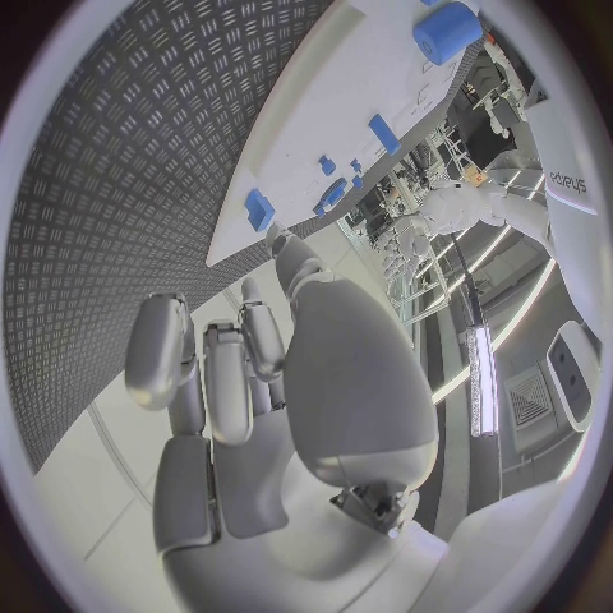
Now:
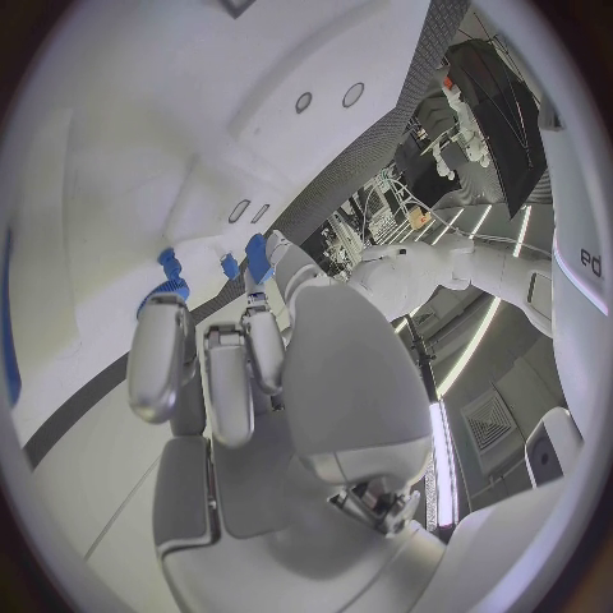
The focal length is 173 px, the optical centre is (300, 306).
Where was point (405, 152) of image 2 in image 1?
[456, 106]
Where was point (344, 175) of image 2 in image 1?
[412, 135]
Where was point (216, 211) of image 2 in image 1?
[373, 148]
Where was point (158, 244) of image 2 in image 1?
[355, 155]
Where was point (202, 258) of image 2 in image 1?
[351, 172]
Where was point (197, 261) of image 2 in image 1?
[350, 173]
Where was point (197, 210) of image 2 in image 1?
[371, 145]
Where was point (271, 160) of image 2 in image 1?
[394, 130]
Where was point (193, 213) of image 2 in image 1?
[369, 146]
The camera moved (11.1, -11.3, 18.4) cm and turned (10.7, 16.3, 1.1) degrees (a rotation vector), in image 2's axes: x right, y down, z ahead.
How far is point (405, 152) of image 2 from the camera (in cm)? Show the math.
Match in image 1: (456, 106)
Lens distortion: too large to triangulate
Estimated depth ≈ 193.9 cm
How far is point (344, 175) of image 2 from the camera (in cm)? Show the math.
Match in image 1: (412, 135)
Lens distortion: too large to triangulate
Estimated depth ≈ 29.8 cm
